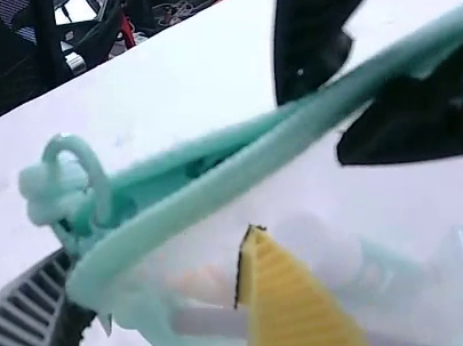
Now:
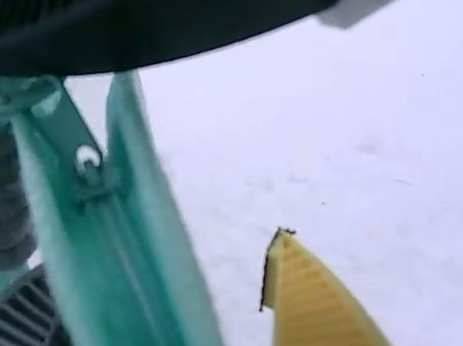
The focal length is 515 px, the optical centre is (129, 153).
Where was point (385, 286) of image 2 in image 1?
out of view
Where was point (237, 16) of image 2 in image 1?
on the gripper
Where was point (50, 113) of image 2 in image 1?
moved
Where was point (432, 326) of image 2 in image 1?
out of view
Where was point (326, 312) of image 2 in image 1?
on the gripper
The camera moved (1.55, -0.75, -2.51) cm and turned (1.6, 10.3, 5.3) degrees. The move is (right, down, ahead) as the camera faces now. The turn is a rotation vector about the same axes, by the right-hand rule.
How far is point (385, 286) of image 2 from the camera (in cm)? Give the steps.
Match in image 1: out of view, so can't triangulate
Depth ≈ 31.1 cm
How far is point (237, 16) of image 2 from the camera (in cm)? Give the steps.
Match in image 1: it moves with the camera, so can't triangulate
Depth ≈ 7.8 cm
